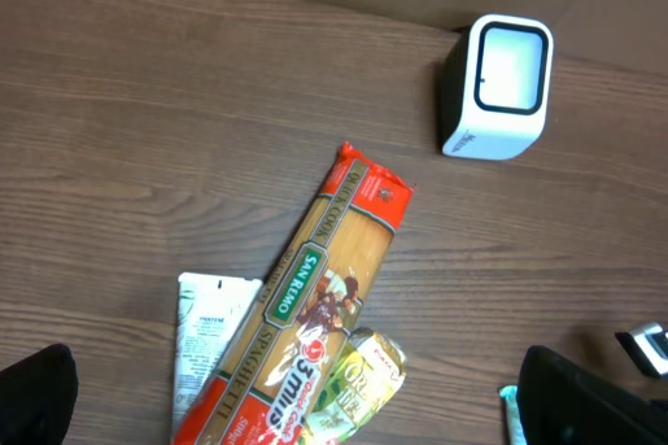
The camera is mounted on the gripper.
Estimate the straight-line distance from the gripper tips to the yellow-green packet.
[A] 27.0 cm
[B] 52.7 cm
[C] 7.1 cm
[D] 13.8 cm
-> [A]
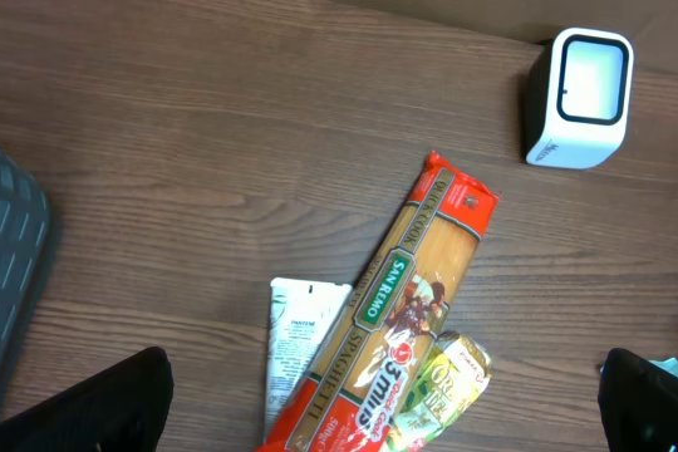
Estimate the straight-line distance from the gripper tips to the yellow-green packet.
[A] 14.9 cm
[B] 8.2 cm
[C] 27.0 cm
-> [C]
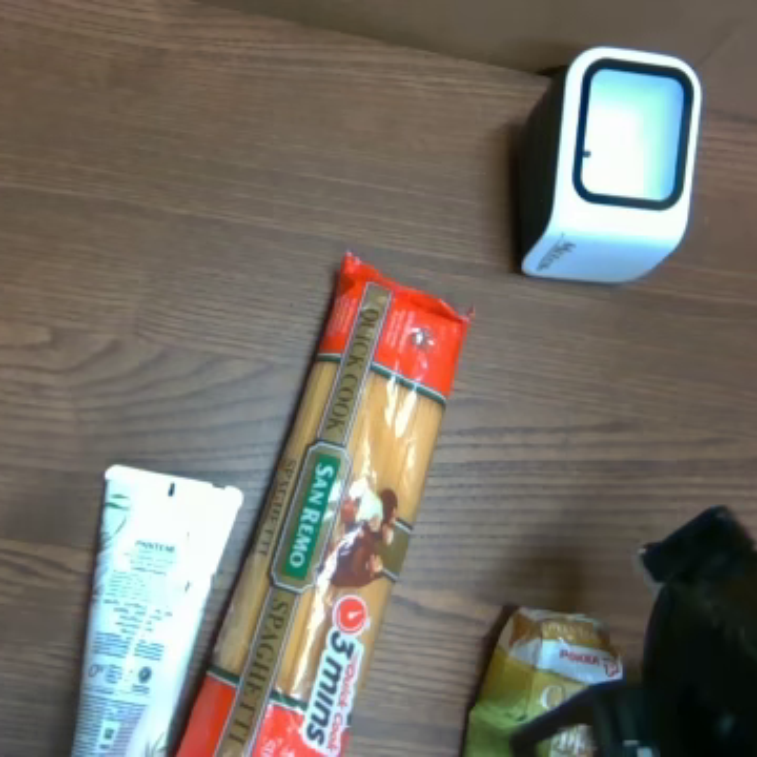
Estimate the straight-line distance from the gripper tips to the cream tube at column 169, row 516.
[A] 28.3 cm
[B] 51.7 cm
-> [A]
